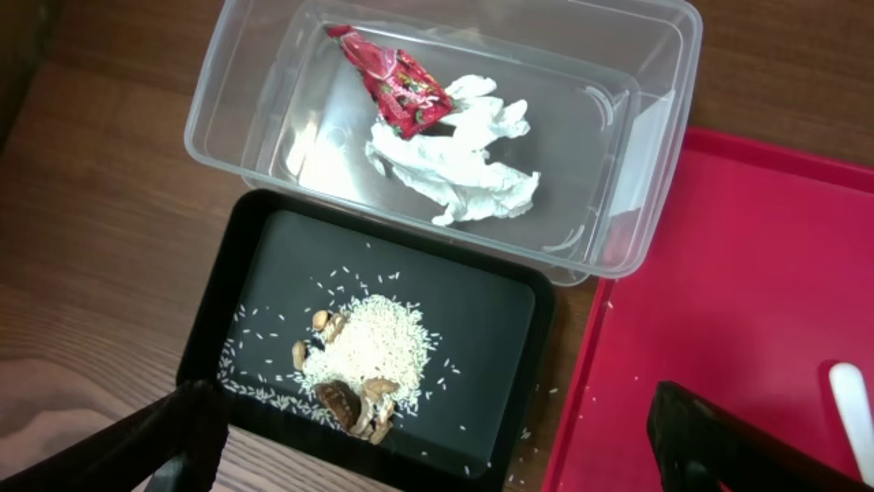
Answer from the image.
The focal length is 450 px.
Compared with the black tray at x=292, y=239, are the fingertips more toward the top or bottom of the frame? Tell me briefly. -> The fingertips are nearer the bottom of the frame than the black tray at x=292, y=239.
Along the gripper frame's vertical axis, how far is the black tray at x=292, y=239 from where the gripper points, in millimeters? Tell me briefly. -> Move the gripper 95mm down.
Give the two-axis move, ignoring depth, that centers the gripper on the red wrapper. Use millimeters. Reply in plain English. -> 19mm to the left and 18mm up to line up with the red wrapper.
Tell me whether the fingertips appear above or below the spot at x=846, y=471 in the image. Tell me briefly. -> In the image, the fingertips are above the spot at x=846, y=471.
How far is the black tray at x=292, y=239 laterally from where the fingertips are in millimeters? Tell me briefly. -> It's 128mm to the left.
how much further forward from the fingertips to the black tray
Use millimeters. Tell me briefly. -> 284mm more.
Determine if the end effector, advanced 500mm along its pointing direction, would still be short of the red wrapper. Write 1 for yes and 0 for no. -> 0
